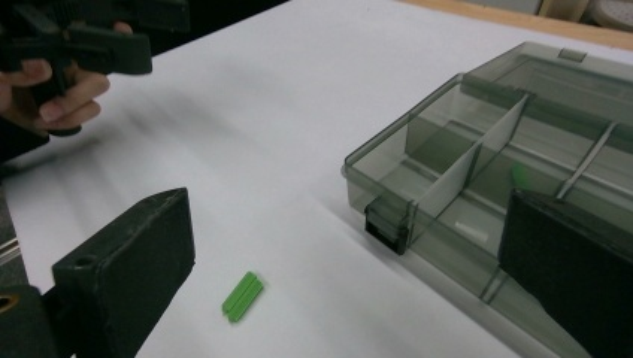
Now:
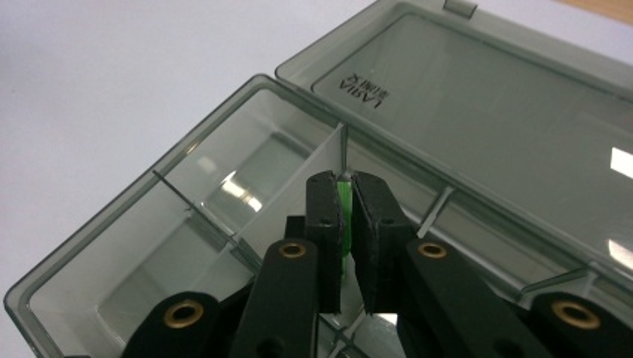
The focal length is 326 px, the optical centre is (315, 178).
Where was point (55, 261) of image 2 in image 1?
[363, 151]
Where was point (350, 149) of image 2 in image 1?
[520, 121]
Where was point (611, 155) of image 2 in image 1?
out of view
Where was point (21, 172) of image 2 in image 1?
[275, 135]
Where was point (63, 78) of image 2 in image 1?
[287, 89]
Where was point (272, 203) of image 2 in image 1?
[495, 128]
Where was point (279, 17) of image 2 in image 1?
[433, 61]
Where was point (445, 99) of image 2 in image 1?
[574, 105]
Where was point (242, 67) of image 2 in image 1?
[415, 86]
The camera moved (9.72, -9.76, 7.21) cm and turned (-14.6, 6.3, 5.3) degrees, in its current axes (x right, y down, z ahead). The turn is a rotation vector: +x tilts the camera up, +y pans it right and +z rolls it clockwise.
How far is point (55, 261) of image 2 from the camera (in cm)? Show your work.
Match in image 1: (363, 151)
Lens distortion: small
Without the rotation = (363, 151) rotated by (14.6, -6.3, -5.3) degrees = (322, 61)
Shift in x = 322 − 55 = 267 px
Pixels from centre = 322 − 315 = 7 px
Depth = (focal length × move right − pixels from centre × move ahead) ÷ shift = (326 × 9.72 − 7 × 7.21) ÷ 267 = (3168.72 − 50.47) ÷ 267 = 3118.25 ÷ 267 = 11.7 cm
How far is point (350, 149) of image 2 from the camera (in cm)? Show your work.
Match in image 1: (520, 121)
Lens distortion: small
Without the rotation = (520, 121) rotated by (14.6, -6.3, -5.3) degrees = (478, 18)
Shift in y = 18 − 149 = -131 px
Pixels from centre = 18 − 178 = -160 px
Depth = (focal length × move down − pixels from centre × move ahead) ÷ shift = (326 × (-9.76) − (-160) × 7.21) ÷ (-131) = (-3181.76 − (-1153.6)) ÷ (-131) = -2028.16 ÷ (-131) = 15.5 cm
